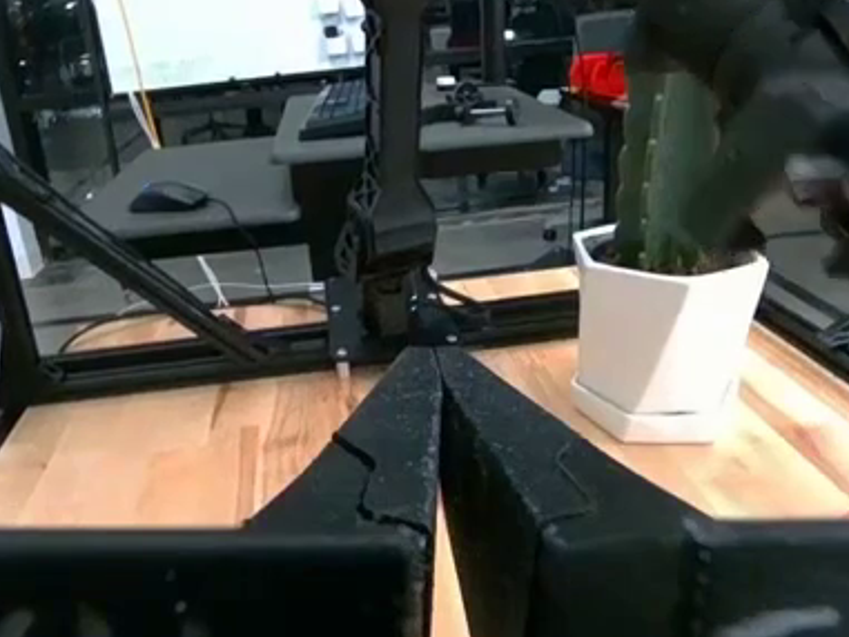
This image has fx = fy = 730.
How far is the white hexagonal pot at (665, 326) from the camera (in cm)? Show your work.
Physical size ≈ 12.2 cm
Edge pixels: (580, 325), (744, 359)
Size in pixels = √((744 − 580)² + (359 − 325)²) = 167 px
Depth = focal length × physical size / size in pixels = 730 × 12.2 / 167 = 53.3 cm
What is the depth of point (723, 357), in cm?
53.6
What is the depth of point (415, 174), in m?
0.64
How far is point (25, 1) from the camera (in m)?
3.45
